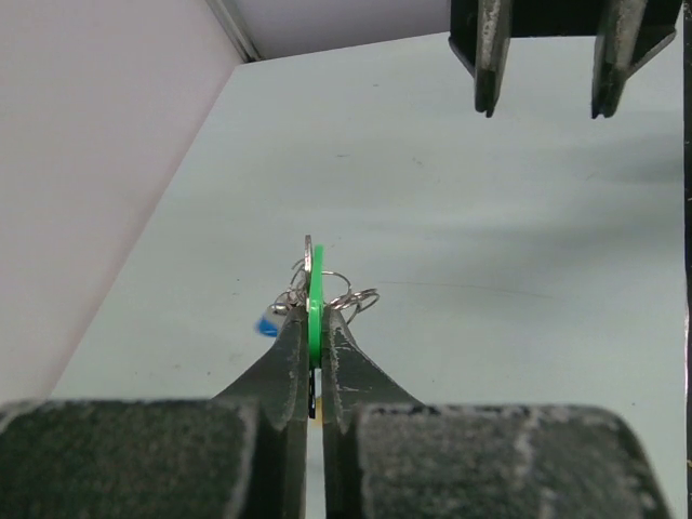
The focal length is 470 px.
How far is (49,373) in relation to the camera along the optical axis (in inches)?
24.15

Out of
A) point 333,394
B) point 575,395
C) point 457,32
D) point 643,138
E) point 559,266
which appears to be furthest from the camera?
point 643,138

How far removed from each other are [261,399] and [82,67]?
2.341ft

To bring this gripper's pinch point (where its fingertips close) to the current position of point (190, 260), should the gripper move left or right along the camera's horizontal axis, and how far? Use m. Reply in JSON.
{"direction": "left", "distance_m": 0.212}

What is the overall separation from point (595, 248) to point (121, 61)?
68.1cm

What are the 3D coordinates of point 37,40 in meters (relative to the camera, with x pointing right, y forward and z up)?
(-0.395, 0.570, 0.280)

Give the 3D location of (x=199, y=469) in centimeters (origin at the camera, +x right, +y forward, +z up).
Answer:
(-1.0, 3.1, -1.4)

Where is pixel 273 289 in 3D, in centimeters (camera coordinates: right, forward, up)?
(-9.1, 57.3, -3.7)

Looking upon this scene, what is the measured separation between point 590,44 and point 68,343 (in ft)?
2.634

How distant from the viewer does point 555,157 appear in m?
0.531

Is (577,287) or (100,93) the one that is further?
(100,93)

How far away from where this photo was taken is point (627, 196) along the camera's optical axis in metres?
0.478

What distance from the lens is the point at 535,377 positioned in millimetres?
418

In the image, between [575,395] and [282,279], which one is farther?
[282,279]

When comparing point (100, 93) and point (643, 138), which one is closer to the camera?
point (643, 138)

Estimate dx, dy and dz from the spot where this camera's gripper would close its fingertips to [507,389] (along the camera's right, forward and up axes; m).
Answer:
(0.152, 0.271, -0.097)

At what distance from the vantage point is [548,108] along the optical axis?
569mm

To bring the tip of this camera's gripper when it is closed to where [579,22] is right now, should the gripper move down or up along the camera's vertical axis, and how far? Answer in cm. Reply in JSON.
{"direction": "up", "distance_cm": 11.2}

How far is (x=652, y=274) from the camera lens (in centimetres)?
43.2

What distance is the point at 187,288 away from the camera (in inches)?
24.61

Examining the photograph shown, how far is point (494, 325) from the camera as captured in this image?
45.5 centimetres

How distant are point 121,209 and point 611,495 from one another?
0.764m

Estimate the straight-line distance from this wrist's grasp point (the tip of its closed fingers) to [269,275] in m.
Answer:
0.446

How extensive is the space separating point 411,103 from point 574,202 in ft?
0.894

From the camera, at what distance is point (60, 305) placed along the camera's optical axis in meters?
0.621

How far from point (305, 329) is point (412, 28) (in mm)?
794

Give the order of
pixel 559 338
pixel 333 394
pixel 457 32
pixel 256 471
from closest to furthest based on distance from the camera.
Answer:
pixel 256 471 < pixel 333 394 < pixel 457 32 < pixel 559 338
